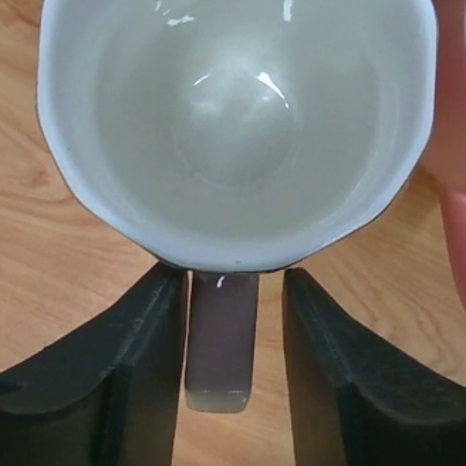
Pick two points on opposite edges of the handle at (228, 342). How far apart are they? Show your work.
True size ≈ 1.4 cm
Endpoints: (188, 340), (253, 344)
Size in the image = √((253 − 188)² + (344 − 340)²) = 65 px
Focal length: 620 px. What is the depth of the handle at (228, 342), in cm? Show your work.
Distance from the camera = focal length × true size / size in the image = 620 × 1.4 / 65 = 13.4 cm
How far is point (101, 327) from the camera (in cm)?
9.9
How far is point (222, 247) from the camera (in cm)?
11.9
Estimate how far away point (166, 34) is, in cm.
13.8
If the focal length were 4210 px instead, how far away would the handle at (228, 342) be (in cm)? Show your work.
Distance from the camera = focal length × true size / size in the image = 4210 × 1.4 / 65 = 90.7 cm
